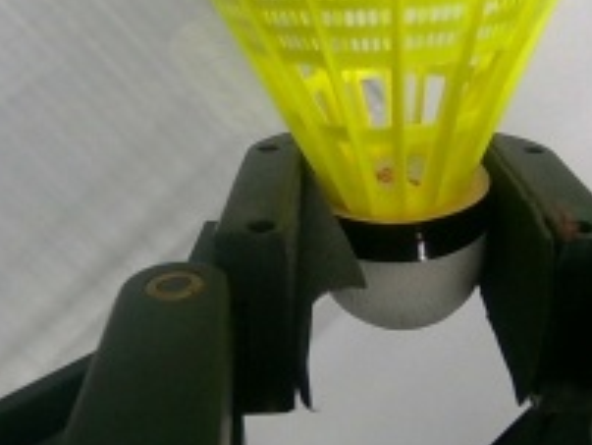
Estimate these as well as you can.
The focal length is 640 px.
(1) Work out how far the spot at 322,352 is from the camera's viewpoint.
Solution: It's 22.7 centimeters away.
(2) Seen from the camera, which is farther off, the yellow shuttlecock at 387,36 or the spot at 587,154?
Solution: The spot at 587,154 sits farther back.
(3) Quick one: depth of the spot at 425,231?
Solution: It's roughly 9.4 centimeters from the lens.
